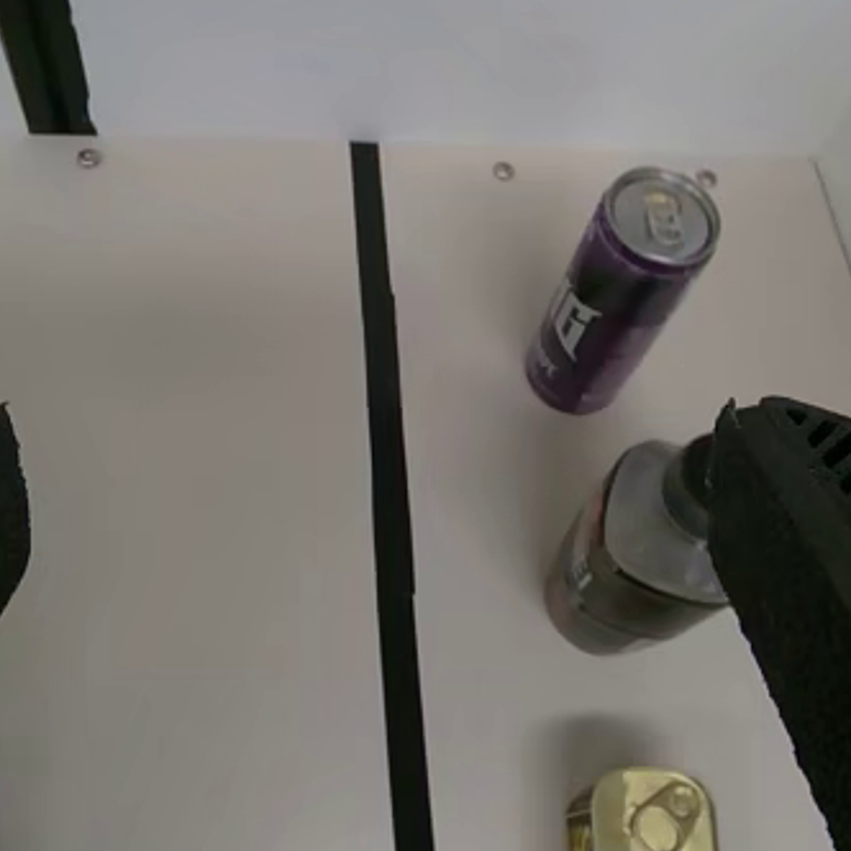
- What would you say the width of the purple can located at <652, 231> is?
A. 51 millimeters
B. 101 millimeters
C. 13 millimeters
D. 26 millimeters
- A
